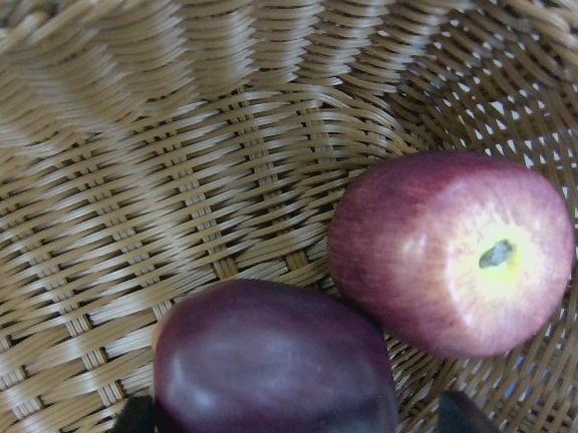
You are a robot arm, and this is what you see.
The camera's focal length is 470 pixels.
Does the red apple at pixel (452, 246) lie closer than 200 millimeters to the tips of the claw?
Yes.
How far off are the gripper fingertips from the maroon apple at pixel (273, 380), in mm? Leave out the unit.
23
